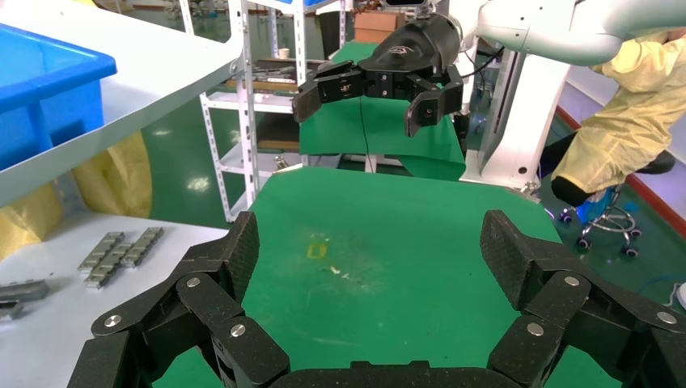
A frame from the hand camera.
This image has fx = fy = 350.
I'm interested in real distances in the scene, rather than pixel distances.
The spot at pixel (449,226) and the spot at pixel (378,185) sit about 189 millimeters from each other.
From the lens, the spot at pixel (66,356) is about 511 millimeters away.
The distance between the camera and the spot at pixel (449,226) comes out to 717 millimeters.
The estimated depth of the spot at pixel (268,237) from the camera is 654 millimeters.
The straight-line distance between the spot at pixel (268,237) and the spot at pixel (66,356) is 342 millimeters.
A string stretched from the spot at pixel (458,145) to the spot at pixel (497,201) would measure 787 millimeters.
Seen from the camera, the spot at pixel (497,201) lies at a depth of 808 millimeters.
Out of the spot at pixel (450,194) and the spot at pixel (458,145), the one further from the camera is the spot at pixel (458,145).
